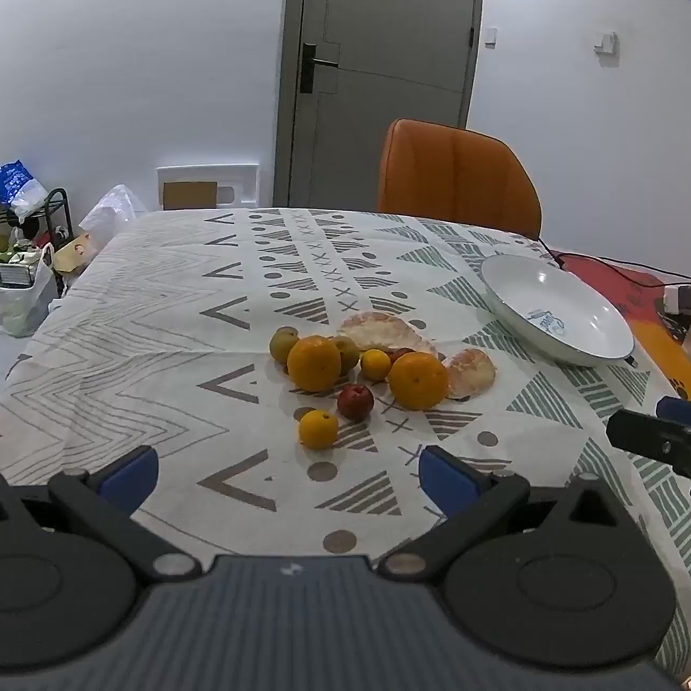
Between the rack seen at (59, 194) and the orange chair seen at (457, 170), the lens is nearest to the orange chair.
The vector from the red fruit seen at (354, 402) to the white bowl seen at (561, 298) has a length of 36 centimeters.
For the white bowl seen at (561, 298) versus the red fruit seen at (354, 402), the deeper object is the white bowl.
